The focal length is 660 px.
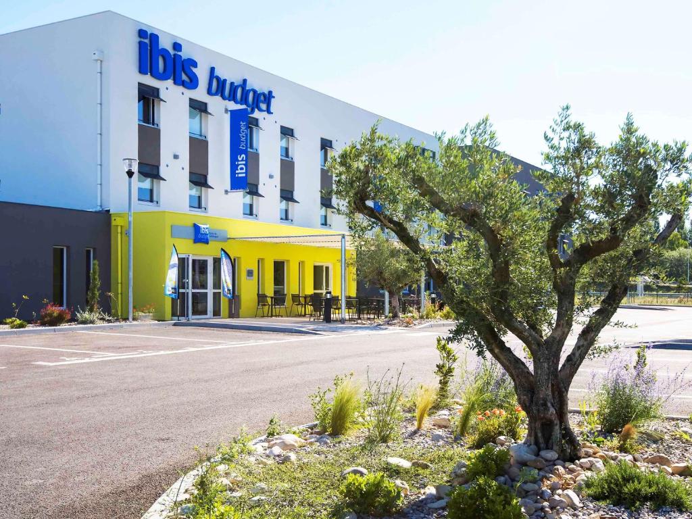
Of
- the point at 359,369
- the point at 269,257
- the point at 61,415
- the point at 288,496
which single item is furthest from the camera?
the point at 269,257

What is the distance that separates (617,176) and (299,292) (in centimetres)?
2708

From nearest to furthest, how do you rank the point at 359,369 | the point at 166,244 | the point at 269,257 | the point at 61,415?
the point at 61,415 → the point at 359,369 → the point at 166,244 → the point at 269,257

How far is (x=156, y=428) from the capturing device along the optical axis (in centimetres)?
698

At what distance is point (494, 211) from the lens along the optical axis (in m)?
4.74

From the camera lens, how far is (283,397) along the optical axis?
888 centimetres

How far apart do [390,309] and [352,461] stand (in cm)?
2464

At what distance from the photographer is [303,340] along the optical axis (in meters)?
17.7

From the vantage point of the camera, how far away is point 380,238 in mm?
25562

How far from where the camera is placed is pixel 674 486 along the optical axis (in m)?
4.24

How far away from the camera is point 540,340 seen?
5188 mm

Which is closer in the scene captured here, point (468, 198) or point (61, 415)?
point (468, 198)

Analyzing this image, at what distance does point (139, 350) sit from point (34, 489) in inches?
401

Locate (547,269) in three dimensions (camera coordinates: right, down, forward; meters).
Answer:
(1.59, 0.08, 5.21)

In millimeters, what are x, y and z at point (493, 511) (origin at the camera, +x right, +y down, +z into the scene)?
(835, 1427, 3740)

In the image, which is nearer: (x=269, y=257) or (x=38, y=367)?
(x=38, y=367)

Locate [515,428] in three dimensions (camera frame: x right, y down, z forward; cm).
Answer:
(149, 149, 581)

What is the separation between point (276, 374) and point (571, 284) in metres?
6.88

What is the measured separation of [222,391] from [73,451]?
3.39 metres

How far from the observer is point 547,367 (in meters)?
5.14

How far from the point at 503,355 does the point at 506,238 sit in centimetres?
96

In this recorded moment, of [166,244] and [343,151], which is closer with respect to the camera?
[343,151]

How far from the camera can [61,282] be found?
22938 millimetres
